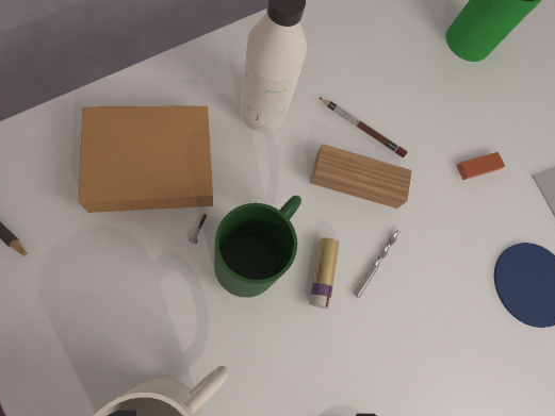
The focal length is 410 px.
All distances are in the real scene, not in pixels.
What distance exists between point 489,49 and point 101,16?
2.027 feet

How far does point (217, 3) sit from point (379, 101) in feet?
1.658

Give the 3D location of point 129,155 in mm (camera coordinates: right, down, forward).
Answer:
(-147, -52, 410)

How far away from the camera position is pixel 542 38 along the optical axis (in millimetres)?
594

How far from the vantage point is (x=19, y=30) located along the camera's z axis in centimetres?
64.2

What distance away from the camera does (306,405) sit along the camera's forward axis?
39.6 cm

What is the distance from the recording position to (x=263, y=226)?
0.388 meters

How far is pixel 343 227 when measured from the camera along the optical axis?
45.8cm

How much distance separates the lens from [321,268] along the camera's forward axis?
0.420m

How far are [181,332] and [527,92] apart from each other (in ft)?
1.773

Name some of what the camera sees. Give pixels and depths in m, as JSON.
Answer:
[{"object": "bottle", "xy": [274, 61], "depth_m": 0.362}, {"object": "block", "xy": [361, 177], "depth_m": 0.449}, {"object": "bolt", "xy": [194, 237], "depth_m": 0.423}, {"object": "mug", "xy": [255, 247], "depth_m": 0.432}, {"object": "box", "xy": [145, 159], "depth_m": 0.411}, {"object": "battery", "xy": [324, 273], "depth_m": 0.417}]

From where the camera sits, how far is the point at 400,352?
0.425 meters

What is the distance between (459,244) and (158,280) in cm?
33.5

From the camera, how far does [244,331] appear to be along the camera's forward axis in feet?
1.341

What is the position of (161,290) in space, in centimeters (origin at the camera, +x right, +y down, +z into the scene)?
(-11.5, 8.2, 40.9)
